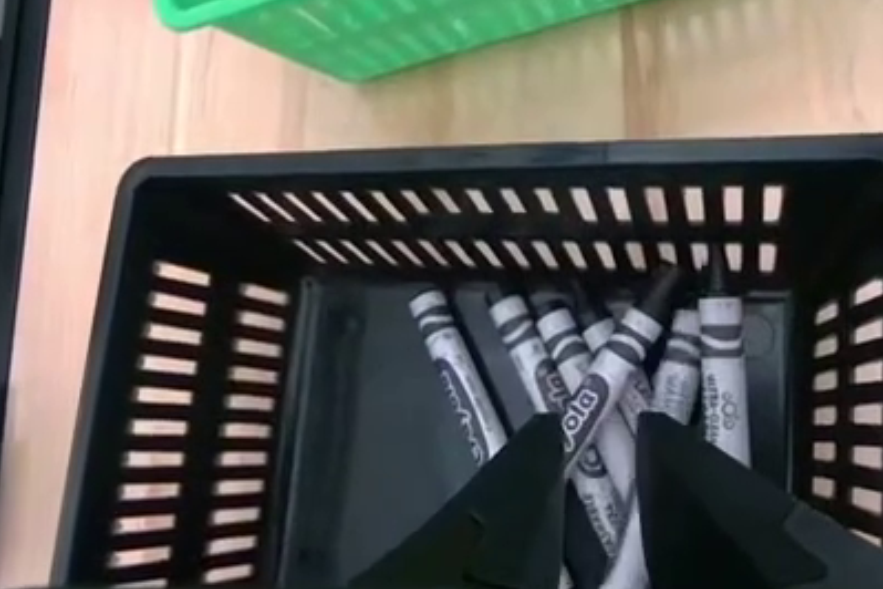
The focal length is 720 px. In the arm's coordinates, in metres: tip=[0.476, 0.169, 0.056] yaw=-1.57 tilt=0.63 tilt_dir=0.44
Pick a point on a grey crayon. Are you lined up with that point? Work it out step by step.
Grey crayon: at (591, 468)
Where the gripper would land, going straight down: (662, 445)
Error right in the image ≈ -0.013 m
Error up in the image ≈ -0.005 m
Image right, in the arm's axes = (cos(yaw), sin(yaw)) = (cos(-1.57), sin(-1.57)) = (0.001, -1.000)
Image up, in the arm's axes = (-sin(yaw), cos(yaw)) = (1.000, 0.001)
Move = error right * image right + error up * image up = -0.013 * (0.001, -1.000) + (-0.005) * (1.000, 0.001) = (-0.005, 0.013) m
Goal = tip + move = (0.476, 0.169) + (-0.005, 0.013) = (0.471, 0.182) m
Length of the move = sqrt((-0.005)^2 + 0.013^2) = 0.014 m
Lined up (within 0.02 m)? 0.014 < 0.02, so yes
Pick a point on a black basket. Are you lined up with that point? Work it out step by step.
Black basket: at (167, 443)
Where the gripper would land, going straight down: (662, 445)
Error right in the image ≈ -0.102 m
Error up in the image ≈ 0.000 m
Image right, in the arm's axes = (cos(yaw), sin(yaw)) = (cos(-1.57), sin(-1.57)) = (0.001, -1.000)
Image up, in the arm's axes = (-sin(yaw), cos(yaw)) = (1.000, 0.001)
Move = error right * image right + error up * image up = -0.102 * (0.001, -1.000) + 0.000 * (1.000, 0.001) = (0.000, 0.102) m
Goal = tip + move = (0.476, 0.169) + (0.000, 0.102) = (0.476, 0.271) m
Length of the move = sqrt(0.000^2 + 0.102^2) = 0.102 m
Lined up (within 0.02 m)? 0.102 >= 0.02, so no
